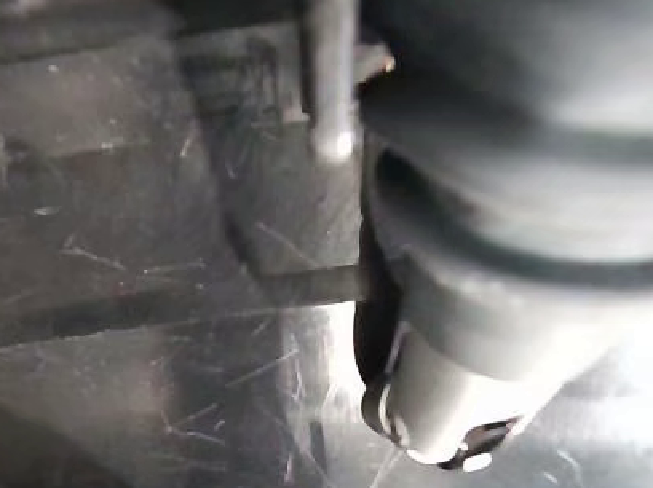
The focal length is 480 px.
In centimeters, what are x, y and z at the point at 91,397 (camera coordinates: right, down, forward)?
(-5.2, 3.4, 10.2)

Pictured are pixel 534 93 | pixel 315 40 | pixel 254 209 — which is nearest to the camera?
pixel 534 93

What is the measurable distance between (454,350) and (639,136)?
0.030 m

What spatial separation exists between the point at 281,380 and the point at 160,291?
3.3cm

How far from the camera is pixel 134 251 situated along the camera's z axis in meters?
0.101

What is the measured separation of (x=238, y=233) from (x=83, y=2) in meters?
0.047

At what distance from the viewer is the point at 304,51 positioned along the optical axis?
0.253 feet

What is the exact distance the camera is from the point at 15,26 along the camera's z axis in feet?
0.272

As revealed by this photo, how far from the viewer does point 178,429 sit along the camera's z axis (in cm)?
10.2

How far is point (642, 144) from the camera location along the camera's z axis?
0.049 metres

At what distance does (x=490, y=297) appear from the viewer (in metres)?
0.056

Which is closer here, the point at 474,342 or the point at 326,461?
the point at 474,342

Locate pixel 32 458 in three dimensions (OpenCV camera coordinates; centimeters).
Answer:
(-6.8, 5.0, 10.4)

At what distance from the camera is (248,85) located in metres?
0.085

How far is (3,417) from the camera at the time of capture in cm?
10.2

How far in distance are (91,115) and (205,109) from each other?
2.2 centimetres

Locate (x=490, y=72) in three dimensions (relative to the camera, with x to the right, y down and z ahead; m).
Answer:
(0.017, -0.017, 0.052)

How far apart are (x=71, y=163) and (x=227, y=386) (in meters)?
0.055

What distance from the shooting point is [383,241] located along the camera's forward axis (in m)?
0.065

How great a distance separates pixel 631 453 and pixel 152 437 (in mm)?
100

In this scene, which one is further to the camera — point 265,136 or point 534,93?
point 265,136

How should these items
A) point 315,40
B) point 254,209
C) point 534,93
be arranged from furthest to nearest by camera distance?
point 254,209
point 315,40
point 534,93

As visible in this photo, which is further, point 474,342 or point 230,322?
point 230,322
